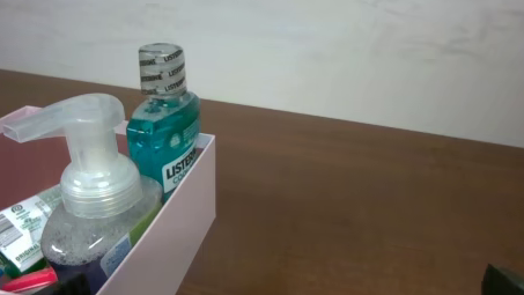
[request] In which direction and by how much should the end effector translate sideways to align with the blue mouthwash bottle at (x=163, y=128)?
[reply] 7.8 cm left
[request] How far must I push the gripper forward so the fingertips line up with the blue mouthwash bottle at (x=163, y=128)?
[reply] About 17.7 cm
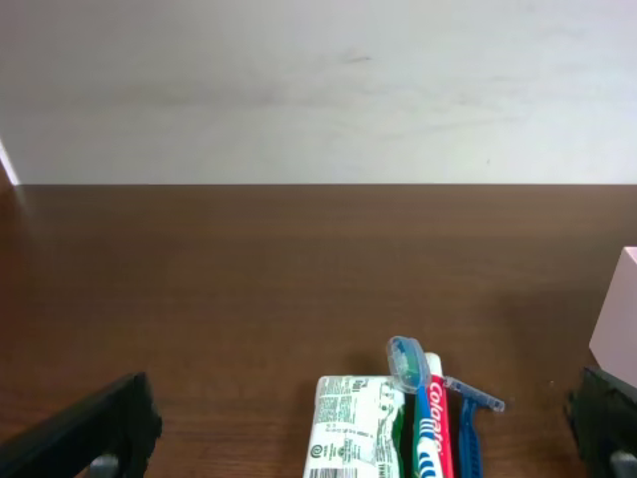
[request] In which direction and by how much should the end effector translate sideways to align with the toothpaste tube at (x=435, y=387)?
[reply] 4.5 cm right
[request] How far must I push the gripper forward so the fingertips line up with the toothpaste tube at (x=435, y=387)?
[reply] About 13.8 cm
